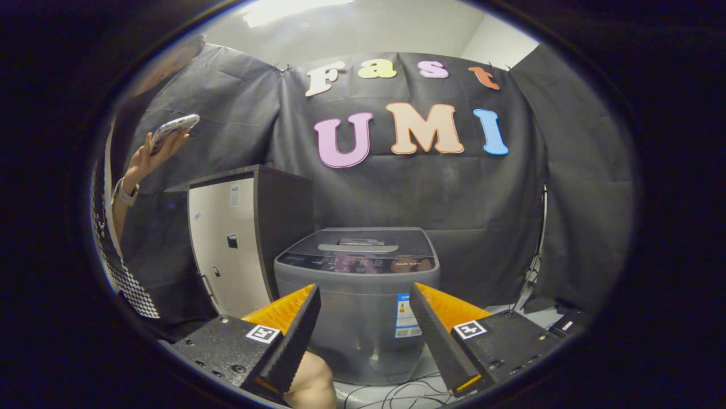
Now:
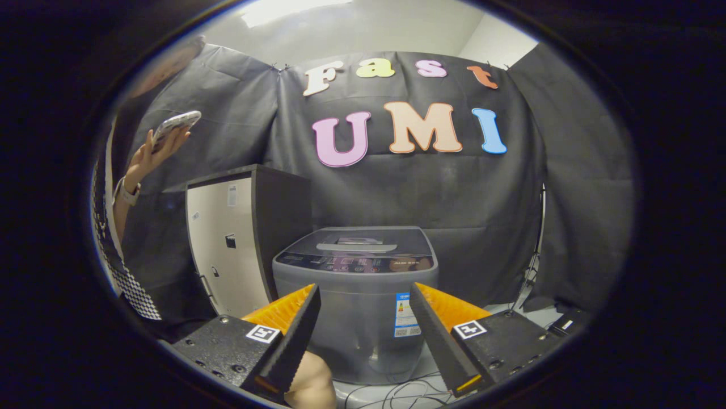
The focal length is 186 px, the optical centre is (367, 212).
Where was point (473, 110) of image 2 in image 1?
[475, 111]
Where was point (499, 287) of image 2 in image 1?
[501, 288]
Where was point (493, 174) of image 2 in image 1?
[495, 175]
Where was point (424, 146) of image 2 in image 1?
[426, 147]
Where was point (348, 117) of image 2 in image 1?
[350, 118]
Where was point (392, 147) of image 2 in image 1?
[394, 148]
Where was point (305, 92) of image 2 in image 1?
[307, 92]
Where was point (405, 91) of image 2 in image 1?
[407, 92]
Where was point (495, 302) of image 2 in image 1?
[496, 303]
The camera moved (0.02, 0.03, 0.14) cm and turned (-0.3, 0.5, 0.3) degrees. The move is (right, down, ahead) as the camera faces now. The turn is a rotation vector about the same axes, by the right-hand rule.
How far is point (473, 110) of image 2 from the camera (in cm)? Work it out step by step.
Same point in image 1: (475, 111)
Lens distortion: too large to triangulate
Depth by eye ≈ 67.7 cm
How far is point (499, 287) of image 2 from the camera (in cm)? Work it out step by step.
Same point in image 1: (501, 288)
Lens distortion: too large to triangulate
Depth by eye ≈ 73.2 cm
